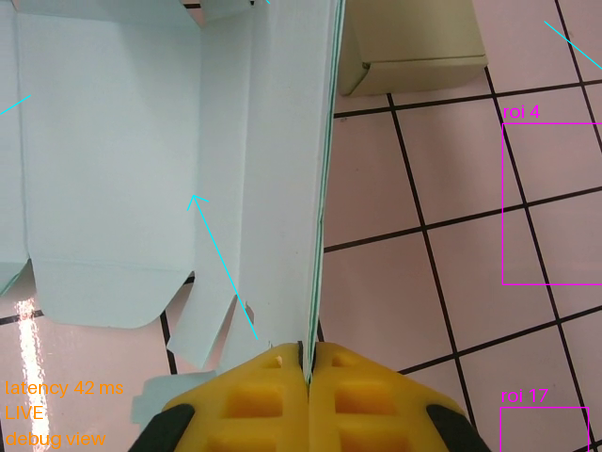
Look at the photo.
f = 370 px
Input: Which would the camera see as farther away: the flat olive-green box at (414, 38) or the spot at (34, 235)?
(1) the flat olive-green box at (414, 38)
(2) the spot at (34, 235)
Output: (1) the flat olive-green box at (414, 38)
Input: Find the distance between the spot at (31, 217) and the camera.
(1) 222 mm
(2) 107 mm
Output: (1) 222 mm
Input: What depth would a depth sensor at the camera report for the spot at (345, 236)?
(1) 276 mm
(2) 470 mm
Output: (1) 276 mm
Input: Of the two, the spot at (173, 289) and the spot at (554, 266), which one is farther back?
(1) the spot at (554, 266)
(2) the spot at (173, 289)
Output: (1) the spot at (554, 266)
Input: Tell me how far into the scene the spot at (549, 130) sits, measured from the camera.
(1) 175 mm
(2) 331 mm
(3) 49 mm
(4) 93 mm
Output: (2) 331 mm
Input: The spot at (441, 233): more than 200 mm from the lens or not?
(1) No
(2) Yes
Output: (2) Yes
